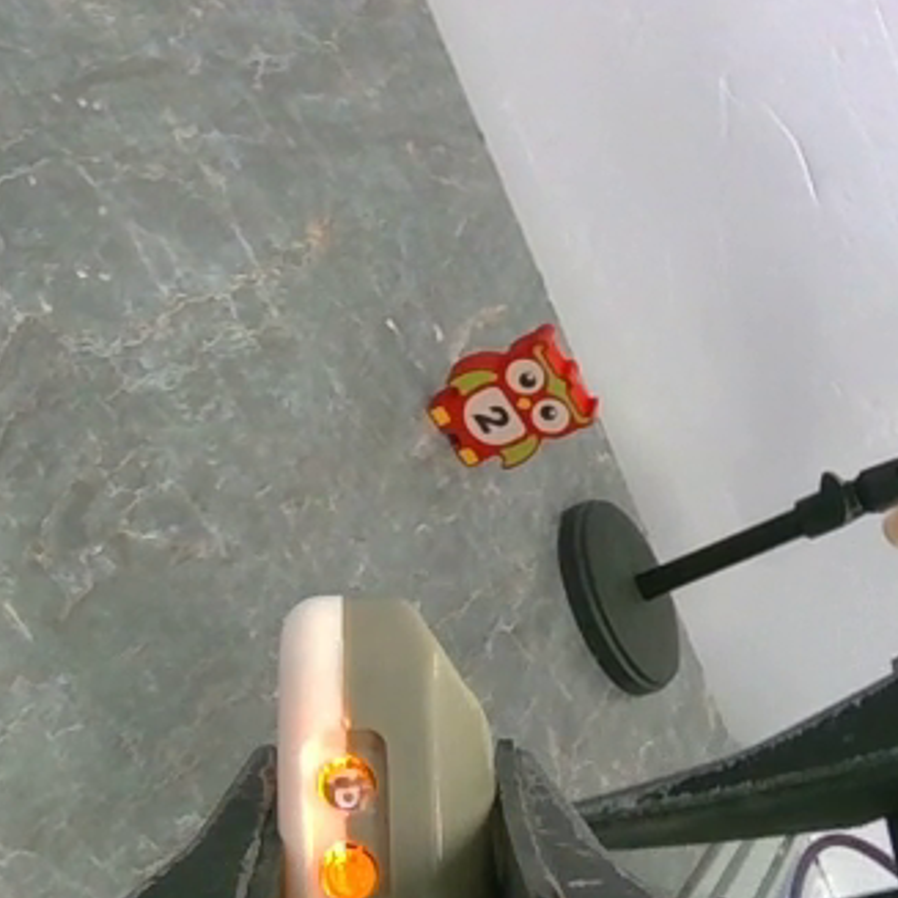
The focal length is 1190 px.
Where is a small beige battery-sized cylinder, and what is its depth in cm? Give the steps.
Position in the image: (388, 778)
Edge pixels: (284, 851), (490, 851)
Apparent size = 490 - 284 = 206 px
True size ≈ 2.0 cm
Distance = focal length × true size / apparent size = 1190 × 2.0 / 206 = 11.6 cm
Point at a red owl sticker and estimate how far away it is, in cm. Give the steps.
Position in the image: (509, 405)
Edge pixels: (446, 436), (576, 363)
Apparent size = √((576 - 446)² + (436 - 363)²) = 149 px
True size ≈ 7.0 cm
Distance = focal length × true size / apparent size = 1190 × 7.0 / 149 = 55.9 cm
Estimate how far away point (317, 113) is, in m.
0.572
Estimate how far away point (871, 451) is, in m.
0.760
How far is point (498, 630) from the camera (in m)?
0.555
